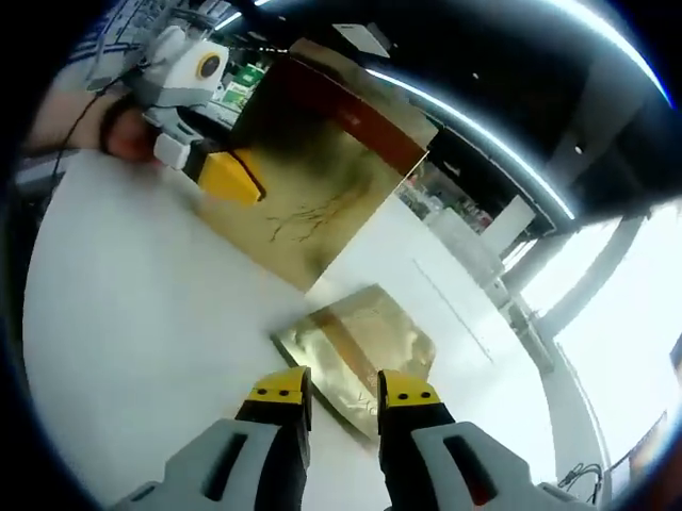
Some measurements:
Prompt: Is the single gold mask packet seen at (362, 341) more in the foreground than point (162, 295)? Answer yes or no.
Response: no

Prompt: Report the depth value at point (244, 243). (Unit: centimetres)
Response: around 17.1 centimetres

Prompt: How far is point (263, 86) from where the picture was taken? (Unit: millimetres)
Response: around 108 millimetres

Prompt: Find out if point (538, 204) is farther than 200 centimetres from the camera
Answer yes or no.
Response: yes

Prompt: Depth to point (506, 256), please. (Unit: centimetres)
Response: around 464.4 centimetres

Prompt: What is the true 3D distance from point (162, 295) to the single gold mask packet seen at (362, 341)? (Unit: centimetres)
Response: around 15.7 centimetres

